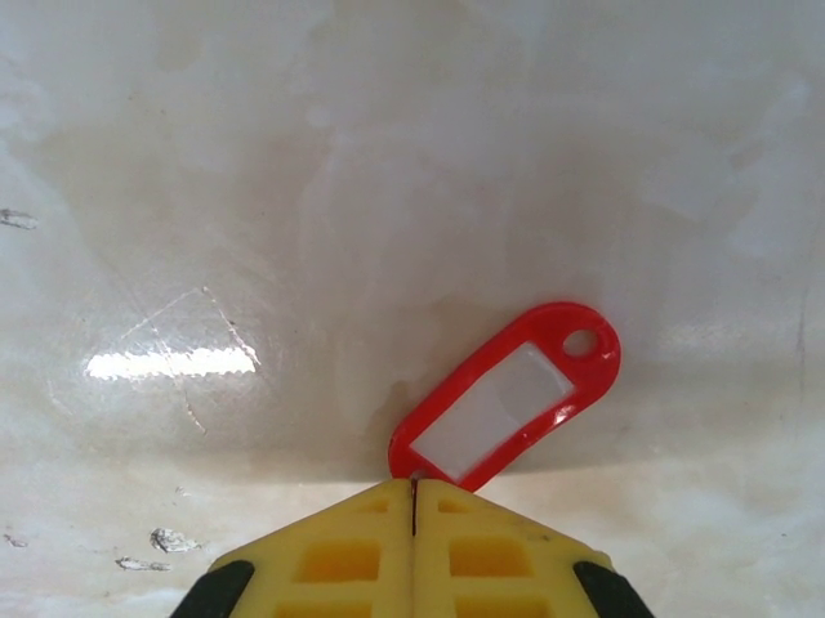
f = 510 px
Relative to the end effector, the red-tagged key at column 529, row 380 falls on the right.
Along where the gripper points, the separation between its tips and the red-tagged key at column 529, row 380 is 0.4 inches.
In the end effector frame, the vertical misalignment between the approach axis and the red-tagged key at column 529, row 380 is 0.8 inches up.
